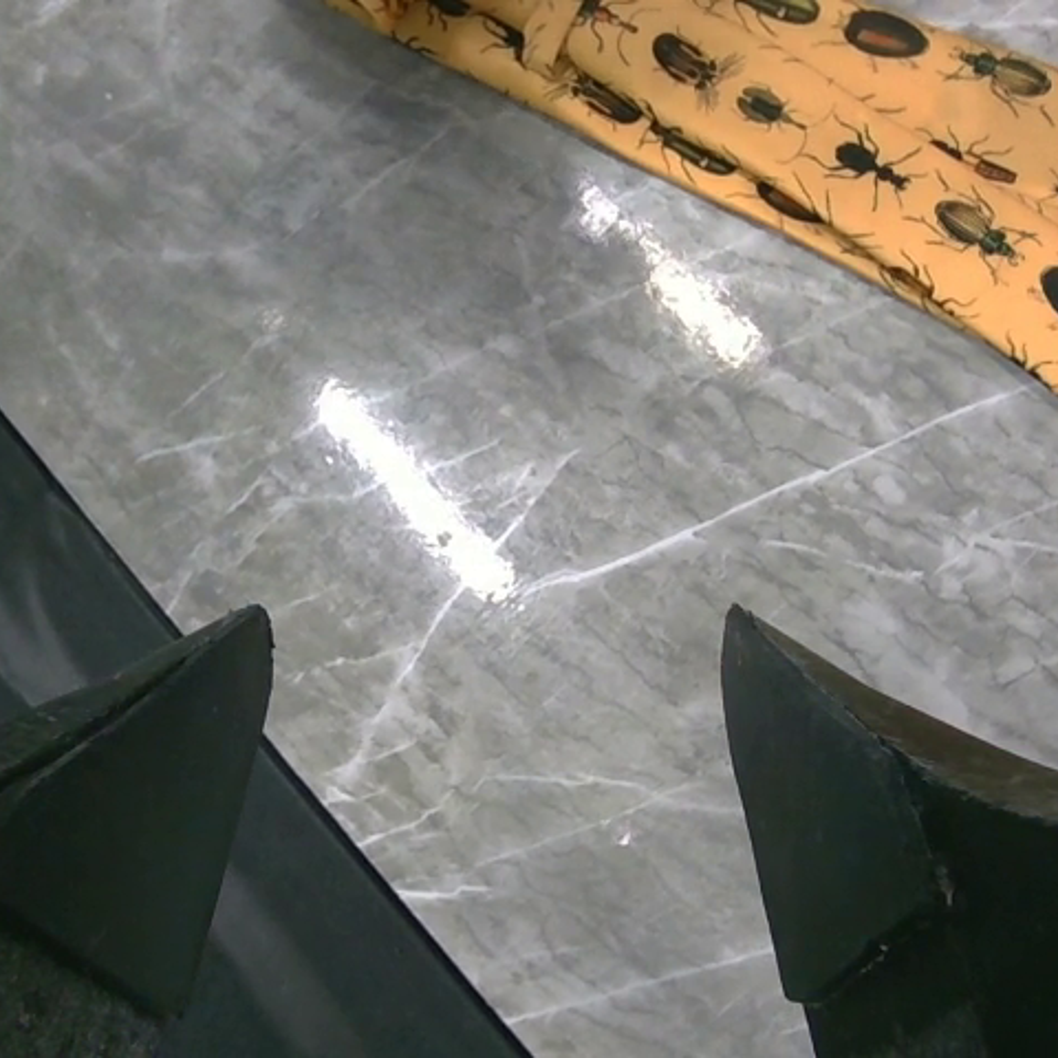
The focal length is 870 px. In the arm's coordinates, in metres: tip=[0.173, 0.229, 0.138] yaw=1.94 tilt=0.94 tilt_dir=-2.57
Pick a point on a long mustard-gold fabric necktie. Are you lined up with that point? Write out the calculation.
Long mustard-gold fabric necktie: at (1026, 199)
Spot straight below the gripper: (618, 597)
Gap right in the picture ≈ 0.116 m
Gap up in the picture ≈ 0.113 m
Picture right, in the arm's axes = (cos(yaw), sin(yaw)) = (cos(1.94), sin(1.94)) = (-0.361, 0.933)
Picture up, in the arm's axes = (-sin(yaw), cos(yaw)) = (-0.933, -0.361)
Move = gap right × picture right + gap up × picture up = 0.116 × (-0.361, 0.933) + 0.113 × (-0.933, -0.361) = (-0.147, 0.067) m
Goal = tip + move = (0.173, 0.229) + (-0.147, 0.067) = (0.026, 0.296) m
Distance to move = √((-0.147)² + 0.067²) = 0.162 m
Lined up (within 0.02 m)? 0.162 ≥ 0.02, so no
